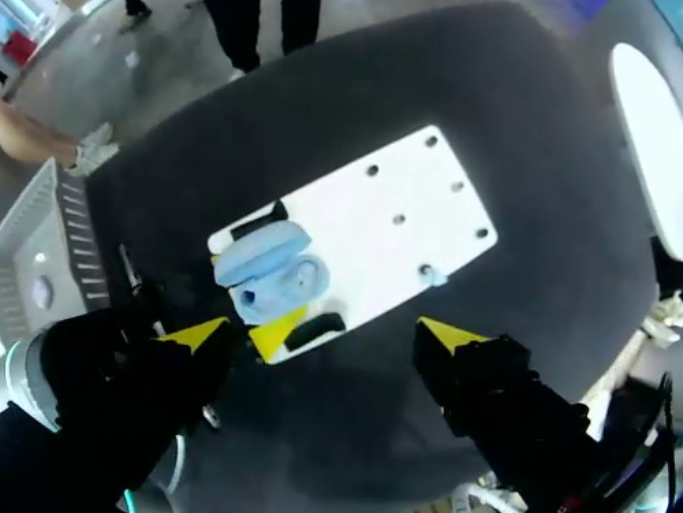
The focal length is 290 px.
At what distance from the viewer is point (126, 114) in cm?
104.5

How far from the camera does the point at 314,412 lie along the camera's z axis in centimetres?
30.3

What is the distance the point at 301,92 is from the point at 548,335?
17.94 inches

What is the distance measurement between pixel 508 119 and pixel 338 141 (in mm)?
240

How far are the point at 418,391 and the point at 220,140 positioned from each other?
1.249ft

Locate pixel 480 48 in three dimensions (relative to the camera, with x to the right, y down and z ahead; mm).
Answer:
(214, -305, 315)

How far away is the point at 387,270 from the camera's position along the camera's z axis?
304mm

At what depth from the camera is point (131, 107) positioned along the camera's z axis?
41.21 inches

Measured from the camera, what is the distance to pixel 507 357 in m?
0.075

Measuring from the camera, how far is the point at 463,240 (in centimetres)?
30.5

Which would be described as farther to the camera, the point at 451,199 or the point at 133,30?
the point at 133,30

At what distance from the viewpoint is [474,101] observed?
1.030 feet

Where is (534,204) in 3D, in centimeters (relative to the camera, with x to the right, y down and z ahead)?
(25.3, -6.0, 31.3)

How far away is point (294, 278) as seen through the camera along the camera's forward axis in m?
0.138

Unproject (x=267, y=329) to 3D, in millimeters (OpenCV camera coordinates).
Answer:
(-39, 39, 146)

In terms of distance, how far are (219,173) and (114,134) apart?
1.350 metres

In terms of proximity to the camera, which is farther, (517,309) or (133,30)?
(133,30)

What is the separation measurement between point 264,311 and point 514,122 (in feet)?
1.268

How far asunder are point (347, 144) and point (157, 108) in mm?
1281

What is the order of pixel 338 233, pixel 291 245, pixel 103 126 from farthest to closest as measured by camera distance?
pixel 103 126, pixel 338 233, pixel 291 245

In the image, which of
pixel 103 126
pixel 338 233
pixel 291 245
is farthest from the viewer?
pixel 103 126

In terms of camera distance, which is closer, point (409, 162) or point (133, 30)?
point (409, 162)

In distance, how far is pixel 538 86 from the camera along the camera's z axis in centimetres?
31.5
